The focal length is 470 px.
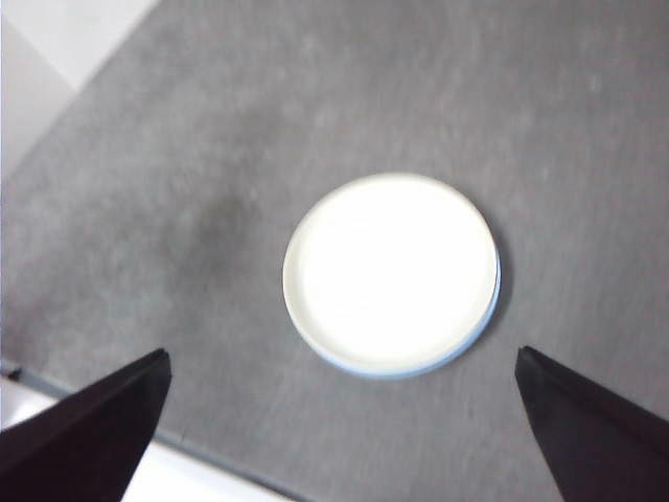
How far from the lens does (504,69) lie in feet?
1.863

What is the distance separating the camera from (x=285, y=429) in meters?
0.428

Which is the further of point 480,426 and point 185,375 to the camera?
point 185,375

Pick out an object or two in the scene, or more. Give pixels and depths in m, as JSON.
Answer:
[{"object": "blue plate", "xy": [481, 324], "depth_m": 0.404}, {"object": "white plate", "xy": [389, 272], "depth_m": 0.474}]

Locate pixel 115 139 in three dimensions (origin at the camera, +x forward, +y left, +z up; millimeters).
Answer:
(731, 351, 170)

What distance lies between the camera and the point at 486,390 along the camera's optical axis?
0.394 m

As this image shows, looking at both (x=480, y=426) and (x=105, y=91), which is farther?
(x=105, y=91)

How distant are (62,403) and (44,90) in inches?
64.35

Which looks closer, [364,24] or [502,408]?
[502,408]

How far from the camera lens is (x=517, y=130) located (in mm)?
518

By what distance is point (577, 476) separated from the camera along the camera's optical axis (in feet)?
0.315

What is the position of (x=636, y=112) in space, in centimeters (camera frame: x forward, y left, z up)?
(48.5, -30.0, 14.1)

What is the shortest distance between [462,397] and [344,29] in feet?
1.821

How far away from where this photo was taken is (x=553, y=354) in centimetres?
39.3

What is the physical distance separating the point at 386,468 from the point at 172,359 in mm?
250

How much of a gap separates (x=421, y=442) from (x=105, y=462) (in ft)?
1.100

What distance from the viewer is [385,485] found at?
1.249 feet

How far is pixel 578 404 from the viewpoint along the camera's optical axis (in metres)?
0.093
